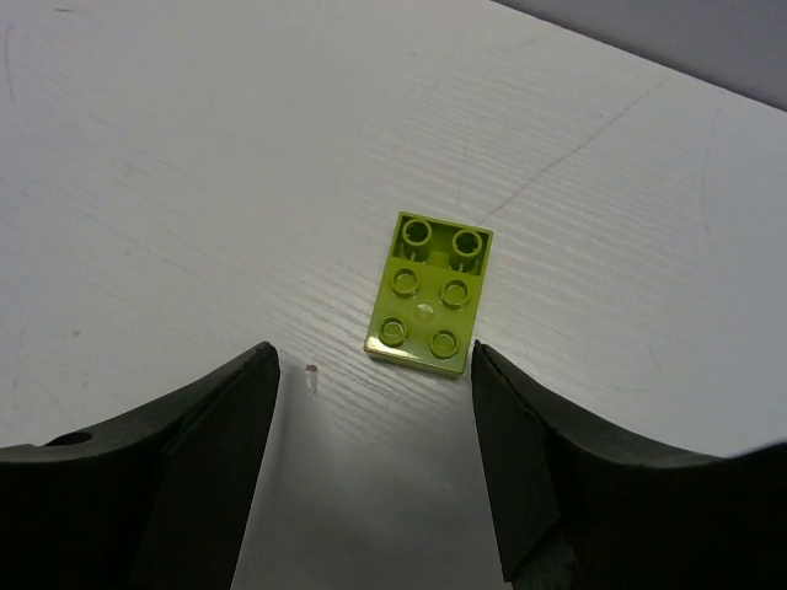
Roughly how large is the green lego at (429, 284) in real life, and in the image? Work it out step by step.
True span ≈ 4.8 cm
Opposite edges: (412, 365), (444, 221)
Span in the image = sqrt((444 - 412)^2 + (365 - 221)^2) = 148 px
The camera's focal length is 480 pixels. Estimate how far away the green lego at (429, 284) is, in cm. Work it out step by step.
Distance = focal length * true span / span in the image = 480 * 4.8 / 148 = 15.6 cm
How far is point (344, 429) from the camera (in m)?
0.161
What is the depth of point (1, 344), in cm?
17.3
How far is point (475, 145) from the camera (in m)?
0.184
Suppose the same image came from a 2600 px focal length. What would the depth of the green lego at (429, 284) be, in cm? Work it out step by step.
Distance = focal length * true span / span in the image = 2600 * 4.8 / 148 = 84.3 cm
